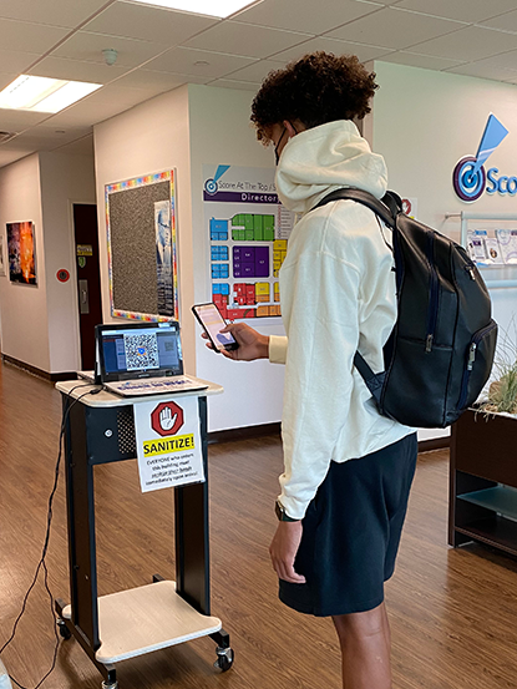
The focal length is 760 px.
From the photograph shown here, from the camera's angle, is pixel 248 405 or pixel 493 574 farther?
pixel 248 405

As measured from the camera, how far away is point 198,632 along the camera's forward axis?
2.52 metres

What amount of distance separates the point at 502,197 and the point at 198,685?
4.58 m

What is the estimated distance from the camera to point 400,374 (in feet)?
5.17

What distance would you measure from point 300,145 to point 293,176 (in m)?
0.07

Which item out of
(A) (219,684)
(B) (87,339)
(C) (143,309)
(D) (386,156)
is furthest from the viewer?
(B) (87,339)

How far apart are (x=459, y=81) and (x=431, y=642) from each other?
4.23 meters

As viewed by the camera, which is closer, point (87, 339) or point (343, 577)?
point (343, 577)

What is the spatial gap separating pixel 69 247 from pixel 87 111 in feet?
9.35

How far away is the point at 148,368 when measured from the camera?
2520mm

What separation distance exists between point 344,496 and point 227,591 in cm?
176

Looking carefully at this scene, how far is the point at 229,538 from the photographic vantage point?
151 inches

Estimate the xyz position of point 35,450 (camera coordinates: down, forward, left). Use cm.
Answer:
(80, 575, 169)

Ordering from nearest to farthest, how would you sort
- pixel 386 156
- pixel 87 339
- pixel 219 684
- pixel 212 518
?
1. pixel 219 684
2. pixel 212 518
3. pixel 386 156
4. pixel 87 339

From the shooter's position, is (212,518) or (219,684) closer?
(219,684)

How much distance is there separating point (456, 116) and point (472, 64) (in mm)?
415

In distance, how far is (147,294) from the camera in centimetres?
639

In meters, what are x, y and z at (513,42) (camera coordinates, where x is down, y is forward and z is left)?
(-1.86, 4.76, -1.58)

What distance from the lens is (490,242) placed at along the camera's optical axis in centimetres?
569

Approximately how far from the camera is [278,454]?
18.2 feet

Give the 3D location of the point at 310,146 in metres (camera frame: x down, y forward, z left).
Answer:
(-0.43, 1.70, -0.12)

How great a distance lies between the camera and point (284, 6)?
4.05 meters

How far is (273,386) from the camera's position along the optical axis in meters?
6.21
